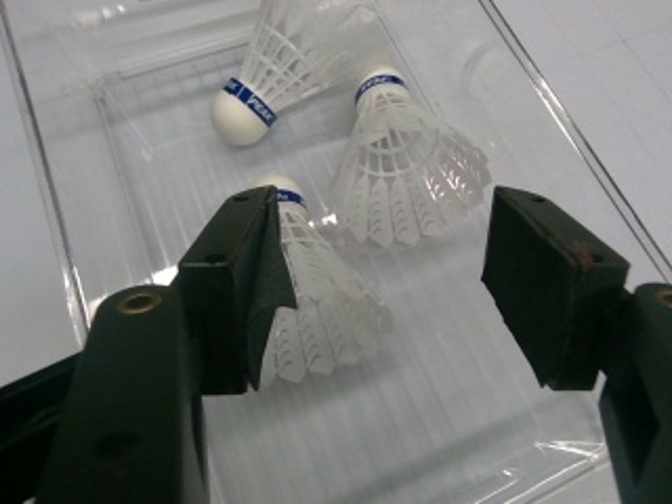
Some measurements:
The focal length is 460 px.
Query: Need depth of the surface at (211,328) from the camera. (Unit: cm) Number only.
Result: 8.4
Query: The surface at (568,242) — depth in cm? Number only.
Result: 8.5
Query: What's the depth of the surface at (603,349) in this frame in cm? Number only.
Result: 8.1
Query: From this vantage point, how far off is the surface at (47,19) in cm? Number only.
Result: 32.7
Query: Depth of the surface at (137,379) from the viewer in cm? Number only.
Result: 6.2
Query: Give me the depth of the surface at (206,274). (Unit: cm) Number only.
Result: 8.1
